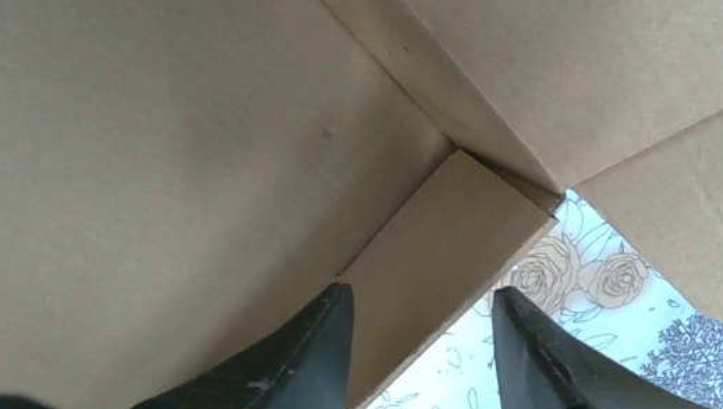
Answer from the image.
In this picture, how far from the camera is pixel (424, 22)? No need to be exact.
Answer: about 128 mm
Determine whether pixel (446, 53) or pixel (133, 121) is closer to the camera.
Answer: pixel (446, 53)
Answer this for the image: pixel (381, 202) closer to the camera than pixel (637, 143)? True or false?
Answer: false
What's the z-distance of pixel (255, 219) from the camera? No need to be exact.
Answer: about 197 mm
